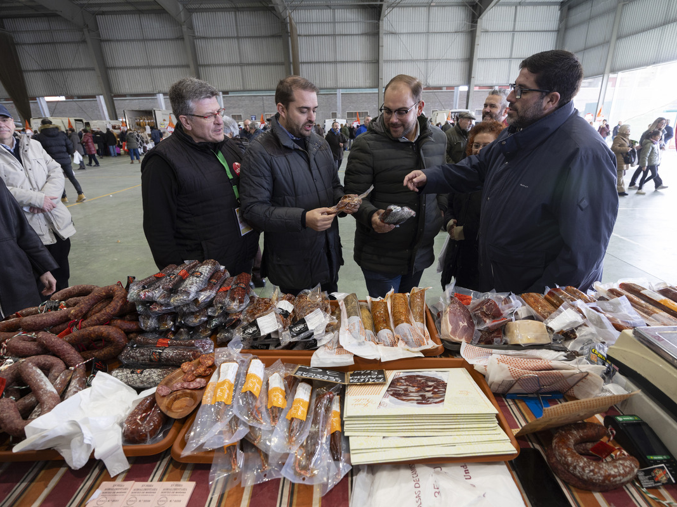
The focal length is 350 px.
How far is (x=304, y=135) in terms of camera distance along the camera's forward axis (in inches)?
83.2

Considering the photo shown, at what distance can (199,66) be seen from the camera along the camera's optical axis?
69.0 ft

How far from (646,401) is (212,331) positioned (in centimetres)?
161

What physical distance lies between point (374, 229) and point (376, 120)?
79 cm

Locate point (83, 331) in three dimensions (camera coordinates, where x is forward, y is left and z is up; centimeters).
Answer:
(141, 99, -30)

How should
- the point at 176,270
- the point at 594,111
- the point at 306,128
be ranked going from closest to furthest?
the point at 176,270 → the point at 306,128 → the point at 594,111

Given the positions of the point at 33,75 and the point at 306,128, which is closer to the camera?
the point at 306,128

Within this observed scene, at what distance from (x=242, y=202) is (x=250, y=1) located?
22093mm

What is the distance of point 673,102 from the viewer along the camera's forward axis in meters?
15.9

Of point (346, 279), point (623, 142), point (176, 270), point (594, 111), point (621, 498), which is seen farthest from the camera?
point (594, 111)

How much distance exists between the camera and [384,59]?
20.5m

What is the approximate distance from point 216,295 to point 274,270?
83 centimetres

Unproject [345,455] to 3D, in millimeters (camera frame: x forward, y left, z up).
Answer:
(1028, -22, -595)

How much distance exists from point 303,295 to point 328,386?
55 centimetres

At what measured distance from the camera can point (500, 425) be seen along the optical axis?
1100 mm

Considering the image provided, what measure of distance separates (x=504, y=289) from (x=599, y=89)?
22214 mm

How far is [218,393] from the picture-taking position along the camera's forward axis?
1125 mm

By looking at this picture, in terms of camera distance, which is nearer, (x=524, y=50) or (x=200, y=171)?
(x=200, y=171)

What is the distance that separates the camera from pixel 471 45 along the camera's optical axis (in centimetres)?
2008

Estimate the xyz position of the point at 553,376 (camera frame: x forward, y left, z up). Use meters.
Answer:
(1.16, -0.73, -0.42)

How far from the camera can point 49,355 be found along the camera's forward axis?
1350 mm

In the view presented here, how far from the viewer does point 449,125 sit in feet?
50.8

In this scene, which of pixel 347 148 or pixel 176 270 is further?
pixel 347 148
